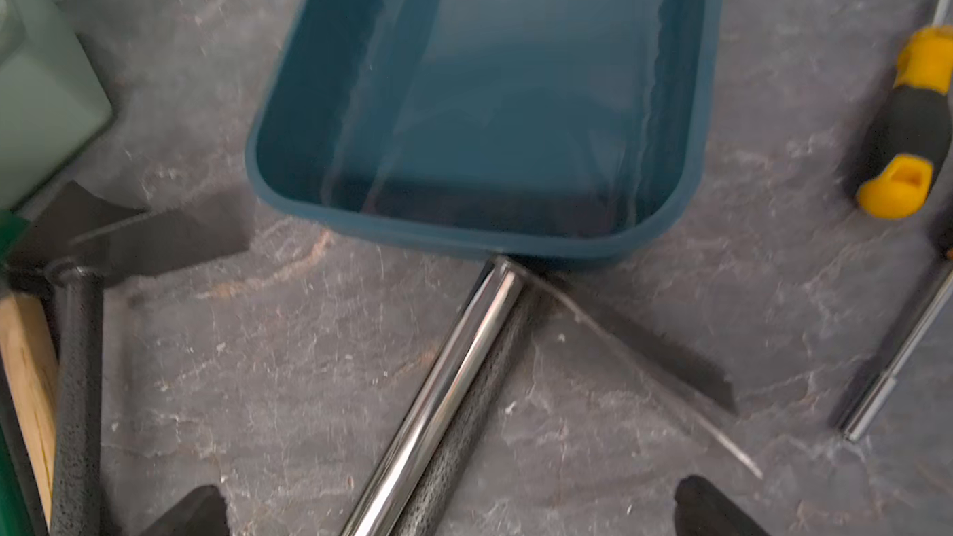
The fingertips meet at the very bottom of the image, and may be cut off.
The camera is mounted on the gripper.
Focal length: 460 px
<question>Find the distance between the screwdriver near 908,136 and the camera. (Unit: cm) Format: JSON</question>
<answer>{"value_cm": 22.7}</answer>
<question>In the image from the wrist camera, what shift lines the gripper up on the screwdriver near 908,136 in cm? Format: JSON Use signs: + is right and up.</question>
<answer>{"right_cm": 22.8, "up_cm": 4.1}</answer>
